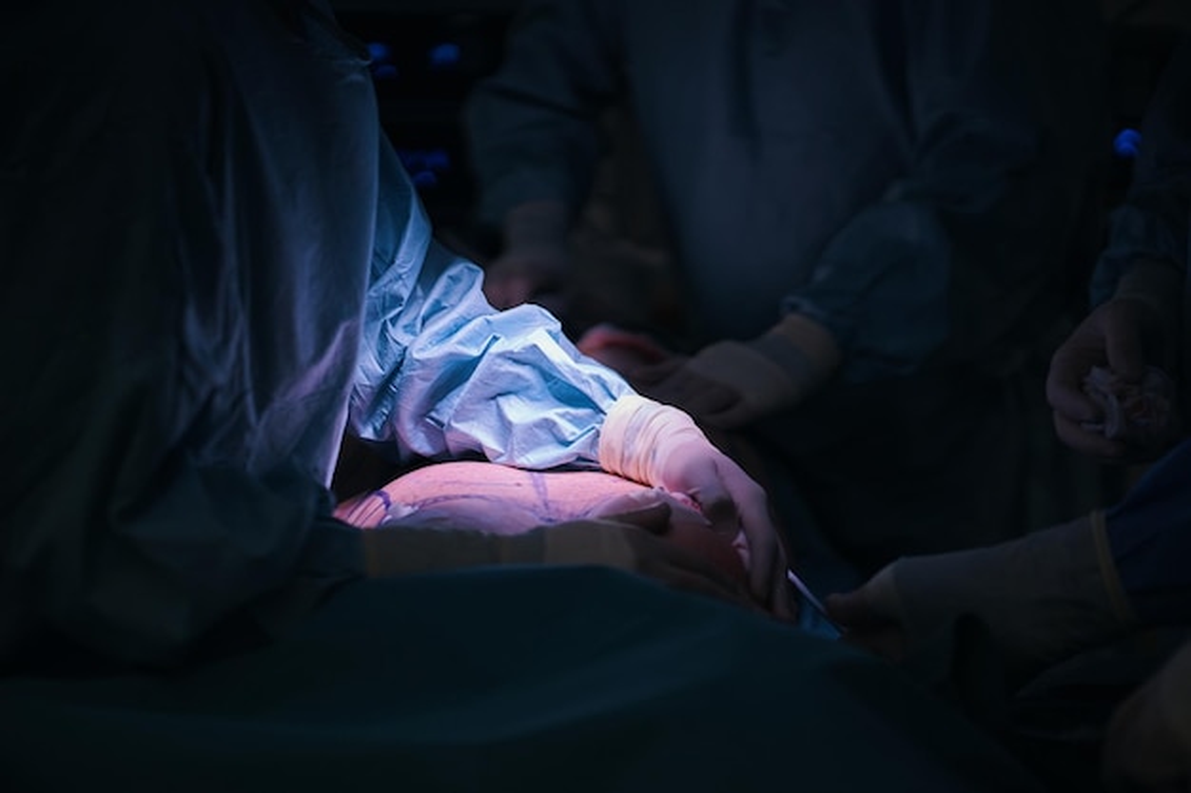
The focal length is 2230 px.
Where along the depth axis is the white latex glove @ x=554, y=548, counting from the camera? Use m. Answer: 1.50 m
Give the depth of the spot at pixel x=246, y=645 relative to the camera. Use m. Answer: 1.41 m
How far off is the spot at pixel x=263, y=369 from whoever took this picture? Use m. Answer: 1.49 m
